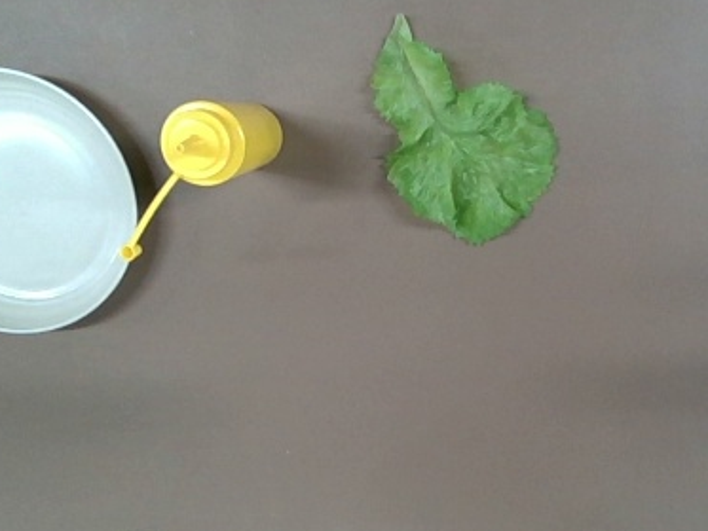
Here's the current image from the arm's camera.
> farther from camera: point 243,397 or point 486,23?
point 243,397
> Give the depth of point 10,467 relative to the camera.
65.1 centimetres
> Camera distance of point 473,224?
55.0 centimetres
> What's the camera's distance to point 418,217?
56.4 centimetres
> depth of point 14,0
56.7 centimetres
